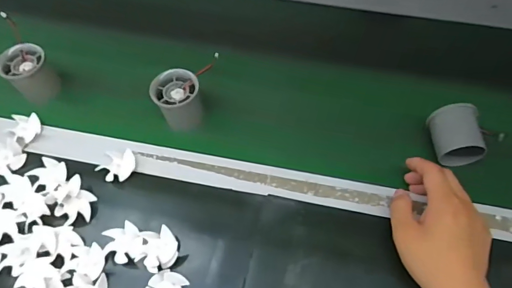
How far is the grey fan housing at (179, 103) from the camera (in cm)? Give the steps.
Opposite edges: (176, 68), (176, 131)
Actual size ≈ 7.9 cm
Apparent size = 131 − 68 = 63 px
Focal length ≈ 380 px
Depth = focal length × actual size / apparent size = 380 × 7.9 / 63 = 47.7 cm
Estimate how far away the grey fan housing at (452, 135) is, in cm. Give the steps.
Opposite edges: (448, 104), (464, 165)
Actual size ≈ 7.1 cm
Apparent size = √((464 − 448)² + (165 − 104)²) = 63 px
Depth = focal length × actual size / apparent size = 380 × 7.1 / 63 = 42.8 cm
